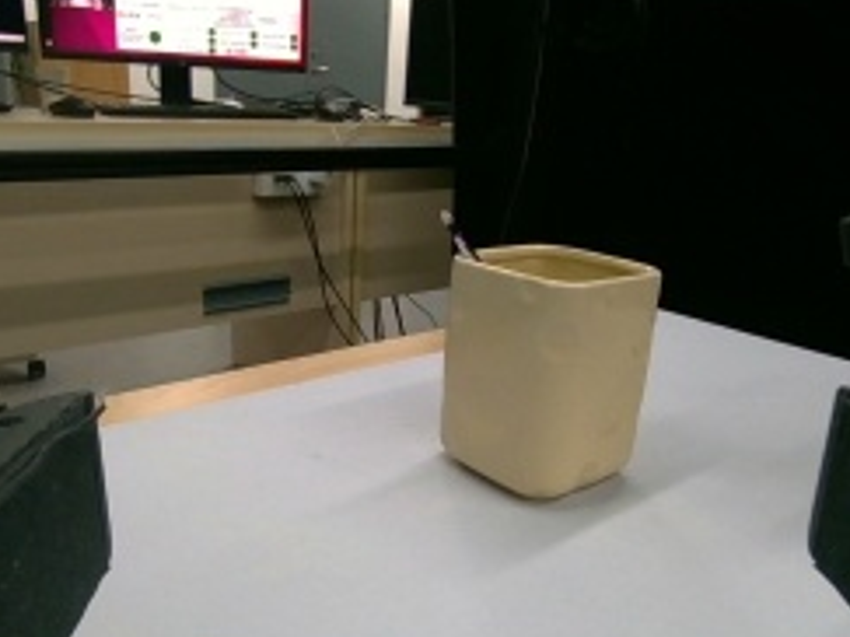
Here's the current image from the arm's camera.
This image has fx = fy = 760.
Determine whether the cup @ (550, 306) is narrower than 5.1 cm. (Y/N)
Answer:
N
